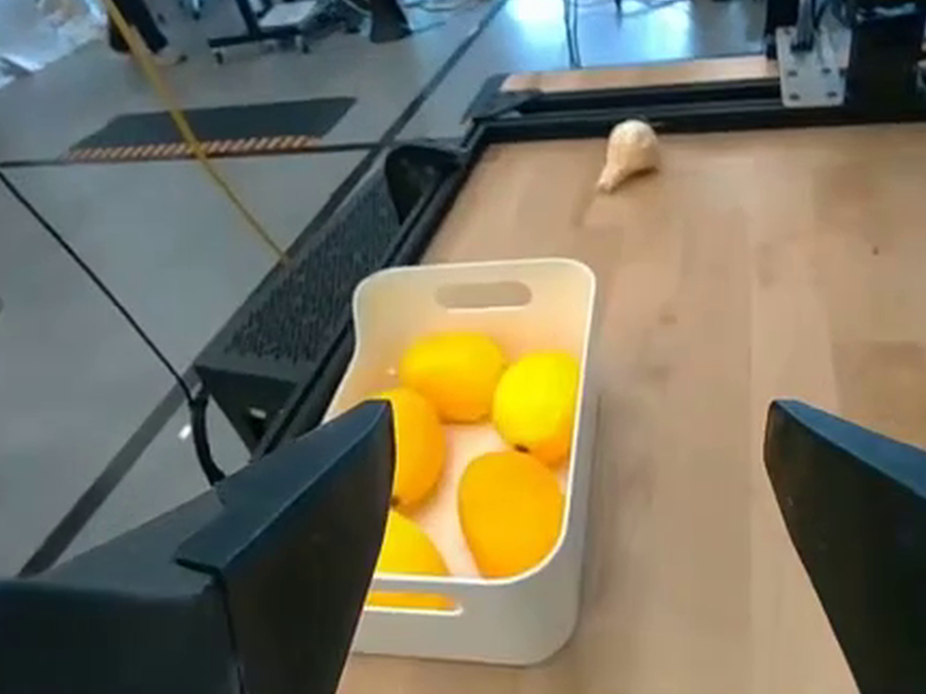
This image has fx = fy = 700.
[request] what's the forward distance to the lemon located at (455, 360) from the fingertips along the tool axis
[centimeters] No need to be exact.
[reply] about 26 cm
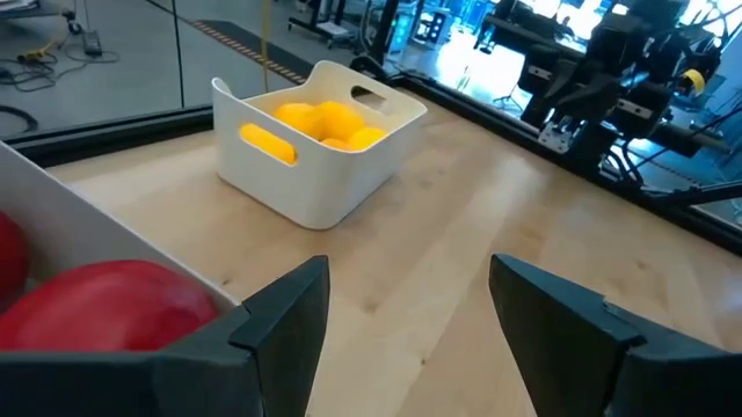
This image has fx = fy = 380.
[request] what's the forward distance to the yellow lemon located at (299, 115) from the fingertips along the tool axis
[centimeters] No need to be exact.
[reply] about 29 cm
